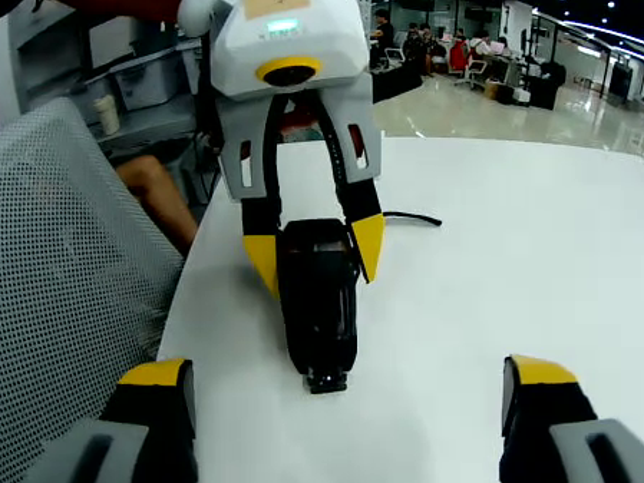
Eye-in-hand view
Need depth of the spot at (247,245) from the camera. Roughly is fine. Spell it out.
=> Eighteen centimetres.
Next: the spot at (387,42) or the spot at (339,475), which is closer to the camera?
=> The spot at (339,475).
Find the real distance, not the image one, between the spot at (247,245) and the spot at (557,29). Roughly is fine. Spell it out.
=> Six hundred fifty-one centimetres.
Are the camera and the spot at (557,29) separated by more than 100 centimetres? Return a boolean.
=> True
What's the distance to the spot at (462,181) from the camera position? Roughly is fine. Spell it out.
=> Thirty-nine centimetres.
